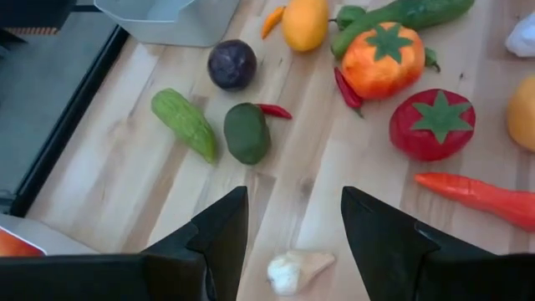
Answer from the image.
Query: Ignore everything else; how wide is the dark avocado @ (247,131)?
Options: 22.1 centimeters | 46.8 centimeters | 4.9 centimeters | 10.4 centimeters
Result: 4.9 centimeters
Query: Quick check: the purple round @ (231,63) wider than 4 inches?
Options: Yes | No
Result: No
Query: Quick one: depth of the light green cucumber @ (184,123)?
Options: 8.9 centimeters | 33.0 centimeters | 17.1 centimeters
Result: 33.0 centimeters
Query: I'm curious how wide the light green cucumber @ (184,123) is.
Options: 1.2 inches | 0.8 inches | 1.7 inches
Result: 1.7 inches
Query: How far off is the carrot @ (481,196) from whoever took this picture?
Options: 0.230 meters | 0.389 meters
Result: 0.230 meters
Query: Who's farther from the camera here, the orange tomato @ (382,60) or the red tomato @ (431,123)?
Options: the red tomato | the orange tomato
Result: the orange tomato
